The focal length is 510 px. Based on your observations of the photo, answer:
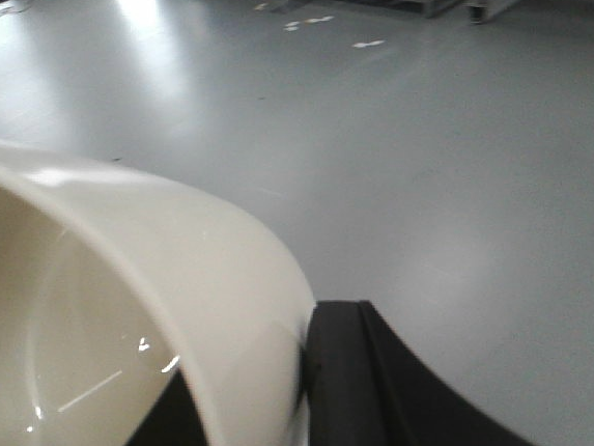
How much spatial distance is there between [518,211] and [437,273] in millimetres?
344

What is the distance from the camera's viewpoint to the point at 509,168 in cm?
168.9

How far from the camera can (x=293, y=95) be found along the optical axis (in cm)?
235.8

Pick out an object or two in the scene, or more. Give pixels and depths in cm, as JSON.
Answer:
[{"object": "grey floor", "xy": [423, 175], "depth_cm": 174.2}, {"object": "white bin", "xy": [164, 249], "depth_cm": 9.7}]

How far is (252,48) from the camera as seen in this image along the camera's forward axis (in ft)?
9.499

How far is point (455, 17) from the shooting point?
8.830 feet

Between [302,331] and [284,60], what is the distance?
2713 mm

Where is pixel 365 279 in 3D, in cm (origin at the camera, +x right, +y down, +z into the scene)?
(19.1, 15.8, 144.9)

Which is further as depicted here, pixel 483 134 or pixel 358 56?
pixel 358 56

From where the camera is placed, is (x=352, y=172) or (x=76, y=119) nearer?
(x=352, y=172)

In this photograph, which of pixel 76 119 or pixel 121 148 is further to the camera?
pixel 76 119

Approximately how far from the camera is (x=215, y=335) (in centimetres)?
8.9

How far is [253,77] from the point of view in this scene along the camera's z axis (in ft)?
8.507

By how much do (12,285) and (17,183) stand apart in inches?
3.52

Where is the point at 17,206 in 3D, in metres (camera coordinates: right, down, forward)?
(-0.084, -0.005, 0.153)

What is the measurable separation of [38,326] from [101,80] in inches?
121.32

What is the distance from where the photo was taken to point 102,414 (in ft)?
0.539

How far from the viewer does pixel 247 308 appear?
0.102 metres
